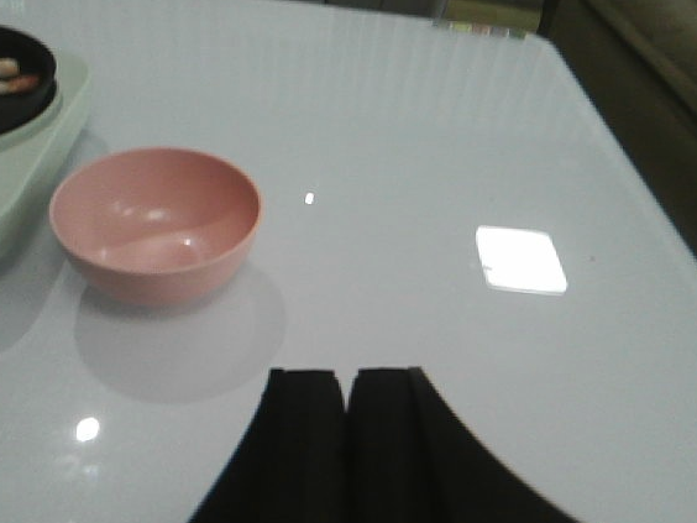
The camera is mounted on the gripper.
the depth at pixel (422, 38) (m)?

Its depth is about 0.843 metres.

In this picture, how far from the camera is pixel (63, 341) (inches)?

The camera is 14.9 inches from pixel (63, 341).

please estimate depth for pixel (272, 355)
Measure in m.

0.394 metres, roughly.

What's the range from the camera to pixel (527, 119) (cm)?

It's 70.5 centimetres away.

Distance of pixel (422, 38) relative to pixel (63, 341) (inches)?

Around 25.6 inches, point to point.

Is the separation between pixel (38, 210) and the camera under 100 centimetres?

Yes.

